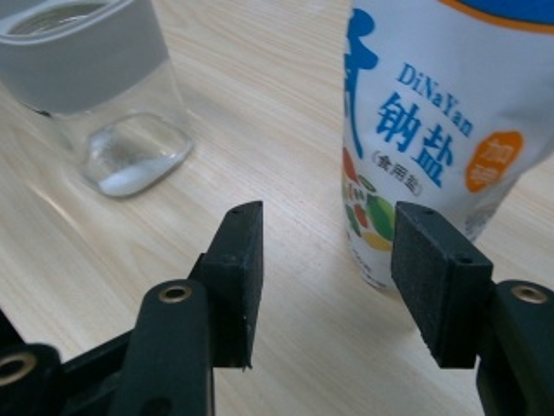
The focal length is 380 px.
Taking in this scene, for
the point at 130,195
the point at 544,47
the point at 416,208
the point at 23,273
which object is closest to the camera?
the point at 544,47

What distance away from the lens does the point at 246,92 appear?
28.9 cm

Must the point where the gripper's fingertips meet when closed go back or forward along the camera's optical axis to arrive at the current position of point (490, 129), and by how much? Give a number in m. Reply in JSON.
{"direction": "back", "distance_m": 0.025}

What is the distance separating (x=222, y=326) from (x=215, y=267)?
1.3 centimetres

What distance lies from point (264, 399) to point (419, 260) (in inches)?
4.44

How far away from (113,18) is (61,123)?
58mm

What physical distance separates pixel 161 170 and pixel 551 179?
243 millimetres

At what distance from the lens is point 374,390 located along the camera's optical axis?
16.2cm

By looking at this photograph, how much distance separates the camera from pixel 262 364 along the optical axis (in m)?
0.171

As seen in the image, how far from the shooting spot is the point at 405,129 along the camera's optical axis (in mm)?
111

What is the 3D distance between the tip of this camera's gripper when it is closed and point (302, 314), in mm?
86

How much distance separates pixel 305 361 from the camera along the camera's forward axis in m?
0.171

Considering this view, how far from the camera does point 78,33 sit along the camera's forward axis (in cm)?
15.7

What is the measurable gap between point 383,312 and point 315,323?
34 millimetres

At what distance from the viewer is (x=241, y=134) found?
0.262 m

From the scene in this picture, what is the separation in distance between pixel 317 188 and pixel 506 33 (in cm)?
15.7

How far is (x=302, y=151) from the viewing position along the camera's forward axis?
0.249 m

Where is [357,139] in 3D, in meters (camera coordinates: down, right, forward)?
(-0.023, 0.027, 0.126)

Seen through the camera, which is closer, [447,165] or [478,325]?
[478,325]

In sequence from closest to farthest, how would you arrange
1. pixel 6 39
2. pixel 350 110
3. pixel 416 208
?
pixel 416 208 → pixel 350 110 → pixel 6 39

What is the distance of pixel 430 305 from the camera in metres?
0.079

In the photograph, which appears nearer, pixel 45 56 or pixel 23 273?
pixel 45 56

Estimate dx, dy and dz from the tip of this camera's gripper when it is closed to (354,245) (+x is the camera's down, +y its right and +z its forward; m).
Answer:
(0.011, 0.021, 0.060)

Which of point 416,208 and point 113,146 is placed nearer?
point 416,208

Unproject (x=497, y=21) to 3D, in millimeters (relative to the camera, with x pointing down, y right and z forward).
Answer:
(-40, 48, 78)

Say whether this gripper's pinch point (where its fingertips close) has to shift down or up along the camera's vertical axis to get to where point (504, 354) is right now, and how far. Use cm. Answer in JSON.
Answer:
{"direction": "down", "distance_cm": 2.0}

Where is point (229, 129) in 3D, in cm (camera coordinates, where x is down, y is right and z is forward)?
(-5.5, -3.3, 26.6)
